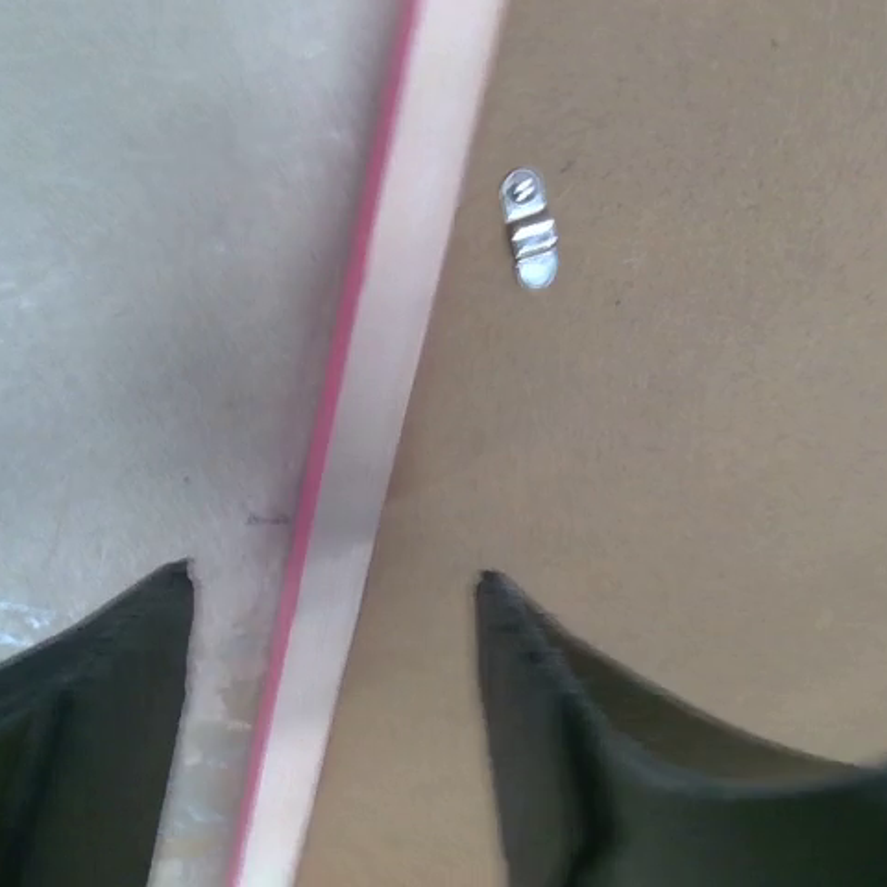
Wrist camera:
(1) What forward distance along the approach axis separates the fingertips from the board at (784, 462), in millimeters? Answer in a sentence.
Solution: For the fingertips to be even with the board at (784, 462), the arm must advance 45 mm.
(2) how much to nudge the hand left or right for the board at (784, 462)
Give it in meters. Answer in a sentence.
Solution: The left/right displacement of the board at (784, 462) relative to the tool tip is 0.107 m right.
